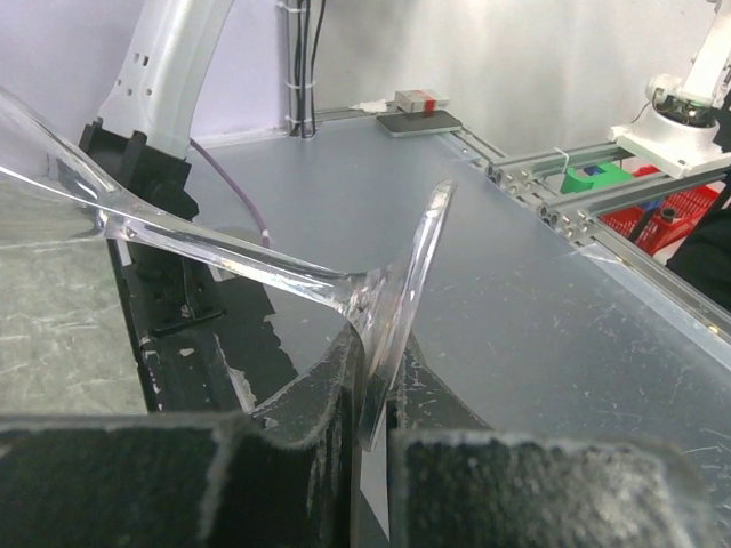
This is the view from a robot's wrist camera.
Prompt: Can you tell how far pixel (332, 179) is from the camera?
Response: 70.0cm

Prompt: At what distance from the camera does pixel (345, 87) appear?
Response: 101.3cm

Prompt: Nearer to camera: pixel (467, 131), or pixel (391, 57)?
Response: pixel (467, 131)

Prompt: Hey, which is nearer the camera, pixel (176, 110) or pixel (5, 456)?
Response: pixel (5, 456)

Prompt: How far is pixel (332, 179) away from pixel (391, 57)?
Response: 46.9cm

